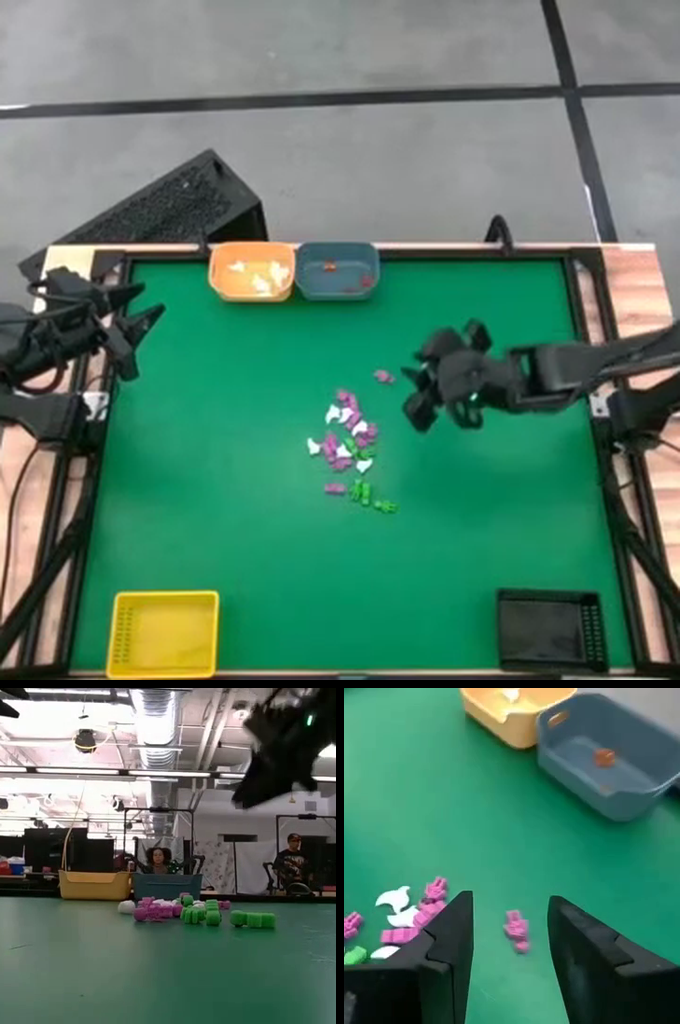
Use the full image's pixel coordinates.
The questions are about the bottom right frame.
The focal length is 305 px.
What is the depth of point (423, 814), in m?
0.329
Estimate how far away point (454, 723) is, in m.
0.425
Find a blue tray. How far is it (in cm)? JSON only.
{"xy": [620, 752], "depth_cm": 34.8}
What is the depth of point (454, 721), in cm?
42.7
